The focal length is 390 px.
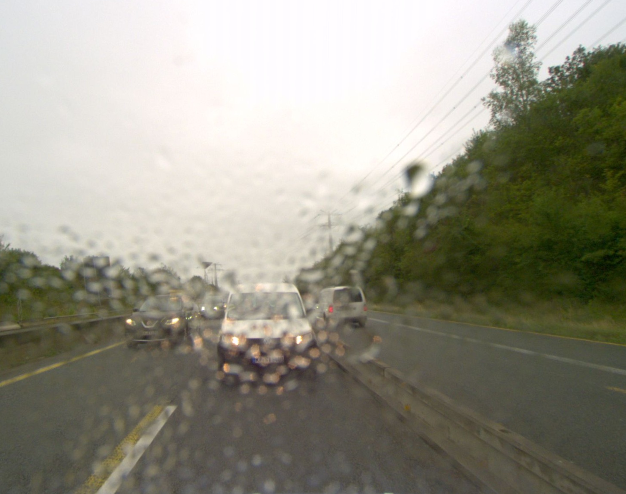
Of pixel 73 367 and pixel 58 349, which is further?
pixel 58 349

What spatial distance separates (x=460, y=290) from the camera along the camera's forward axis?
84.2 feet

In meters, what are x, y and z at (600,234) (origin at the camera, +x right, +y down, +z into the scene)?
(10.72, -0.29, 16.91)

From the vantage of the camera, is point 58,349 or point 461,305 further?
point 461,305

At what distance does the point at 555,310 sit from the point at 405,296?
17.1m

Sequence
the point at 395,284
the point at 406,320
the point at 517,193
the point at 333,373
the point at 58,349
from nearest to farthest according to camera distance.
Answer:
the point at 333,373, the point at 58,349, the point at 406,320, the point at 517,193, the point at 395,284

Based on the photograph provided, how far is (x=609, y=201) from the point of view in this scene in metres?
19.7

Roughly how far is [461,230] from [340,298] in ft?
45.5

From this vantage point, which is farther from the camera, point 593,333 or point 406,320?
point 406,320

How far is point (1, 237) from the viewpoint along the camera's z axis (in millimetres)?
45107

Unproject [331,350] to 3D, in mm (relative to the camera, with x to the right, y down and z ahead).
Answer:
(382, 2406, 8951)

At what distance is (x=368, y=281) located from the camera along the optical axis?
47.7m

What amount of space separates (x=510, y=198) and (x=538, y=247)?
10.2m

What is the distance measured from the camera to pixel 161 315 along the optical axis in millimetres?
11530

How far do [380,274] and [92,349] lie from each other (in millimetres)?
33992

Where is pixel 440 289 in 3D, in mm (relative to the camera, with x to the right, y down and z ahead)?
(8687, 3118, 29002)

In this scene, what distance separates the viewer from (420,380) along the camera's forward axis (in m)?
7.25

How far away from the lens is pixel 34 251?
62422 mm

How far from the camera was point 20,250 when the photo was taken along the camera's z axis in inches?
2223

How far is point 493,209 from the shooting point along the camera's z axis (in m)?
28.2

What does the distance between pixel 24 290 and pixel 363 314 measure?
55.4m

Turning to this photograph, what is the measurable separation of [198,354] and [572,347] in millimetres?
10015

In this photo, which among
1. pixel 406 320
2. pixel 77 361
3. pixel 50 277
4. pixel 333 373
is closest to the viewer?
pixel 333 373
